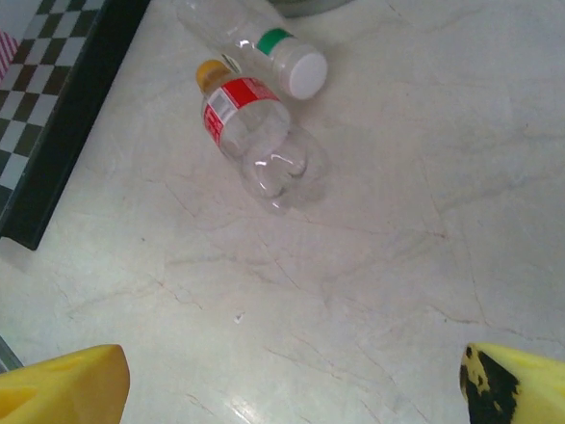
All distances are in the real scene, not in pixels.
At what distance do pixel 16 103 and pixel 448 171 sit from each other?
517 mm

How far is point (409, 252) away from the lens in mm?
248

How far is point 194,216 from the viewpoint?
343 millimetres

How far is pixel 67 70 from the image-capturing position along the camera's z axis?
44.9 cm

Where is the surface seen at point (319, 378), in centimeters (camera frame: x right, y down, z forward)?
(2.4, 11.1, 24.8)

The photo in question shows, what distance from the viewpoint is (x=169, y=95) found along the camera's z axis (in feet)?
1.356

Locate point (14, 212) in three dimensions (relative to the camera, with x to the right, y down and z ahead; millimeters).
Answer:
(-293, 1, 414)

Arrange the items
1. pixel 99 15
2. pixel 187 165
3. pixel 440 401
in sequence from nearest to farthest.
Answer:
pixel 440 401, pixel 187 165, pixel 99 15

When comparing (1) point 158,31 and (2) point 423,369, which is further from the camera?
(1) point 158,31

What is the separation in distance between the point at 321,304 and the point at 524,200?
0.474 feet

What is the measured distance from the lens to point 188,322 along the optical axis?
0.310 metres

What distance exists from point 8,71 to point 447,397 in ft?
2.103

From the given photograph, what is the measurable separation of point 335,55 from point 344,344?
0.236 meters

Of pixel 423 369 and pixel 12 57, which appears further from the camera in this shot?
pixel 12 57

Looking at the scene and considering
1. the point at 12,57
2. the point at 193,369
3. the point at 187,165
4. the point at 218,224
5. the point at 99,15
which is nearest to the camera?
the point at 193,369

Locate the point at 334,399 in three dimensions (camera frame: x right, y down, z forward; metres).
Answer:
(0.034, 0.121, 0.239)

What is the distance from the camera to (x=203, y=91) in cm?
33.1

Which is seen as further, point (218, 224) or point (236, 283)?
point (218, 224)

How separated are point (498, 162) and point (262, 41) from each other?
0.642ft

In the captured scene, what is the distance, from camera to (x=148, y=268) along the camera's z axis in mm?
349

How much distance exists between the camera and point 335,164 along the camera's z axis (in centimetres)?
29.4

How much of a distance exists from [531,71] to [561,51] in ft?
0.066

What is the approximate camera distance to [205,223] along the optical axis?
33.5cm
